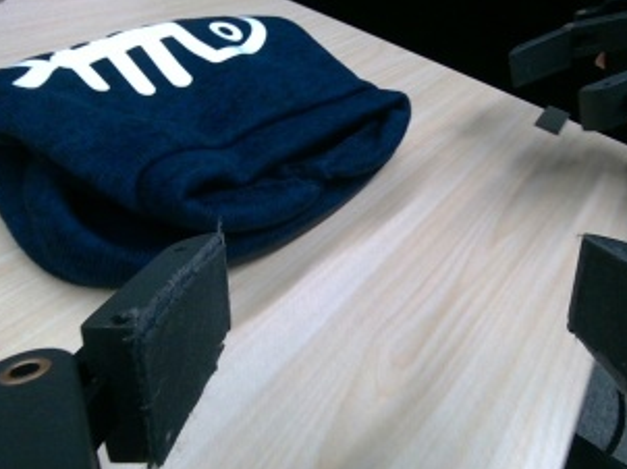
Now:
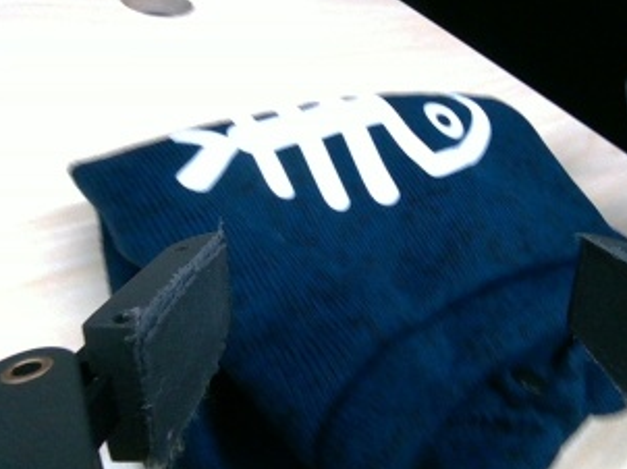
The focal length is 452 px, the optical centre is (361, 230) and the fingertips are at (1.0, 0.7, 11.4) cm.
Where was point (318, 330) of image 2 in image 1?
[132, 145]
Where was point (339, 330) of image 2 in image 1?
[149, 146]
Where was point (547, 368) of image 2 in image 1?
[308, 158]
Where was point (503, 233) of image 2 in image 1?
[271, 89]
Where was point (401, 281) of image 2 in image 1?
[202, 128]
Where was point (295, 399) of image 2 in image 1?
[118, 173]
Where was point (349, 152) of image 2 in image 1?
[149, 57]
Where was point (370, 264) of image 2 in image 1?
[178, 122]
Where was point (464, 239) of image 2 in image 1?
[242, 96]
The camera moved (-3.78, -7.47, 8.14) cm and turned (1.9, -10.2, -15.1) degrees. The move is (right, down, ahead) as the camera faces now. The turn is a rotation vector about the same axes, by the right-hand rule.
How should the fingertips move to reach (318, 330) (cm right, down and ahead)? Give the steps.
Match in image 1: (132, 145)
Lens distortion: small
With the camera's turn undone = (132, 145) rotated by (-1.9, 10.2, 15.1) degrees = (251, 123)
Disparity in y = 123 − 330 = -207 px
Pixels from centre = 123 − 230 = -107 px
Depth = (focal length × move down − pixels from centre × move ahead) / disparity = (452 × (-7.47) − (-107) × 8.14) / (-207) = (-3376.44 − (-870.98)) / (-207) = -2505.46 / (-207) = 12.1 cm
Right of the camera = (x − centre x) × depth / focal length = (318 − 361) × 12.1 / 452 = -1.2 cm
Down from the camera = (y − centre y) × depth / focal length = (330 − 230) × 12.1 / 452 = 2.7 cm
From the fingertips = (right, down, depth) − fingertips = (-1.2, 2.7, 12.1) − (1.0, 0.7, 11.4) = (-2.2, 2.0, 0.7) cm
Would closing now pinch that exact spot? no
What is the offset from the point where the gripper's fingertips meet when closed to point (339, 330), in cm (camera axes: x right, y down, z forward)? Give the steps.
Match in image 1: (149, 146)
Lens distortion: small
With the camera's turn undone = (149, 146) rotated by (-1.9, 10.2, 15.1) degrees = (265, 127)
Disparity in y = 127 − 330 = -203 px
Pixels from centre = 127 − 230 = -103 px
Depth = (focal length × move down − pixels from centre × move ahead) / disparity = (452 × (-7.47) − (-103) × 8.14) / (-203) = (-3376.44 − (-838.42)) / (-203) = -2538.02 / (-203) = 12.5 cm
Right of the camera = (x − centre x) × depth / focal length = (339 − 361) × 12.5 / 452 = -0.6 cm
Down from the camera = (y − centre y) × depth / focal length = (330 − 230) × 12.5 / 452 = 2.8 cm
From the fingertips = (right, down, depth) − fingertips = (-0.6, 2.8, 12.5) − (1.0, 0.7, 11.4) = (-1.6, 2.1, 1.1) cm
Would closing now pinch that exact spot? no
